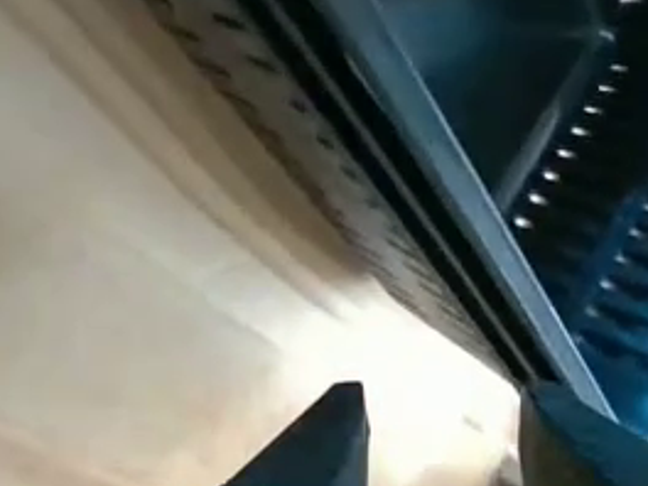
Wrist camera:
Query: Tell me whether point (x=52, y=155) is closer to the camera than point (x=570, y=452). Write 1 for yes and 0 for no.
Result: 0
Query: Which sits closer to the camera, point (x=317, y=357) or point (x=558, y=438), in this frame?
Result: Point (x=558, y=438).
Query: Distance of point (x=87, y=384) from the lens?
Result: About 0.142 metres.
